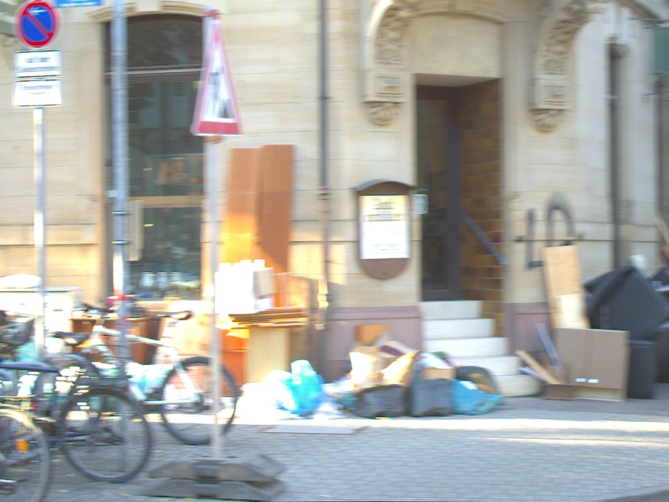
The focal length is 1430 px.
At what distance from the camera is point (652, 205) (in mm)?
17737

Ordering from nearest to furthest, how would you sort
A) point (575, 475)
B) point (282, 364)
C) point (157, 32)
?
point (575, 475) < point (282, 364) < point (157, 32)

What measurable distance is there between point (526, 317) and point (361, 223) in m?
2.10

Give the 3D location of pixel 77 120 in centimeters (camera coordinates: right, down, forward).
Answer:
(-262, -133, 1469)

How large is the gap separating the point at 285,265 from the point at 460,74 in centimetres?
270

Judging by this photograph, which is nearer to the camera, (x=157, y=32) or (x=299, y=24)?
(x=299, y=24)

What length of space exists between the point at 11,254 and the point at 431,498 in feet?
24.0

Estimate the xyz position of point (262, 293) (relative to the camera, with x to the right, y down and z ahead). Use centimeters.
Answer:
(-66, 39, 1318)

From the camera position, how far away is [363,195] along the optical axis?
13957mm

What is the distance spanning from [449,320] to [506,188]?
59.2 inches

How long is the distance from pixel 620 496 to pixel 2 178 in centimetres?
823

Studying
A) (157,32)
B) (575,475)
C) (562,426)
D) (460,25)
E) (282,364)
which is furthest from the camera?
(157,32)

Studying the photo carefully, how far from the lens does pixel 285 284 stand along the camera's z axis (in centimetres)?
1378

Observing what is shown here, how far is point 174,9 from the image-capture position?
14.4 metres

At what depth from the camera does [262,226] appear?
14.0 metres

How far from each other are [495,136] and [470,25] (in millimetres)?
1258

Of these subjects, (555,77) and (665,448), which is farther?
(555,77)

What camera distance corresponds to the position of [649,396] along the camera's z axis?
14.6 meters

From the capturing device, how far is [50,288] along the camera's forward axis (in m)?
14.6

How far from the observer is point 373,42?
13971 mm

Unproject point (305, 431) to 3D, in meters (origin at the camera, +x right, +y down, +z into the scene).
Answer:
(-0.25, 1.49, 11.96)

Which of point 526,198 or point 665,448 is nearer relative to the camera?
point 665,448

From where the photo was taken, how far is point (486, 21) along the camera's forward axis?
14.8 metres
